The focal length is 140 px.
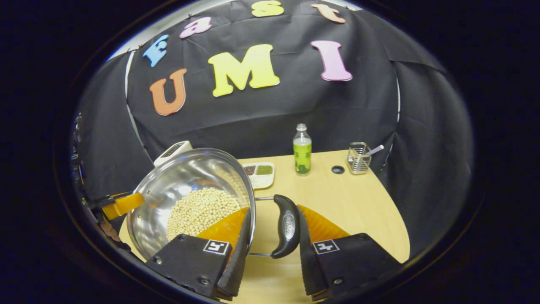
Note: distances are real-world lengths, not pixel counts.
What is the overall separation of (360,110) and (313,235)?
783 mm

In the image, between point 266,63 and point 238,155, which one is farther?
point 238,155

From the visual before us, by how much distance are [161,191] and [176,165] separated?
77 millimetres

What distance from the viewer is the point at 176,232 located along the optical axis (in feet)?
0.51

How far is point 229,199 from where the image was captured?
20.9 centimetres

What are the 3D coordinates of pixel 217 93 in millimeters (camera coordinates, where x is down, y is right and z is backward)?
(-377, -287, -614)

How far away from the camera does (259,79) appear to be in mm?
580

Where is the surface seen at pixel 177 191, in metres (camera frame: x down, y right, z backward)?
(0.088, -0.200, -0.230)

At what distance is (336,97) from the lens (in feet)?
1.92

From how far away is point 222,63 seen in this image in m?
0.52

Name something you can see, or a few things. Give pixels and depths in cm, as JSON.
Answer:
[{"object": "light wood desk", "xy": [350, 198], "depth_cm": 35.8}]

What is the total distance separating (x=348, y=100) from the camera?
581 millimetres

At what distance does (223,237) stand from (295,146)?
0.41 metres

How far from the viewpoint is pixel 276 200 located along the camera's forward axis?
0.14m

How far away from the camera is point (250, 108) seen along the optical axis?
2.156 feet

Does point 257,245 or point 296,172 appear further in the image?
point 296,172

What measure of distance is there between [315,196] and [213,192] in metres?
0.31

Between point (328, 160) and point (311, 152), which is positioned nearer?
point (328, 160)
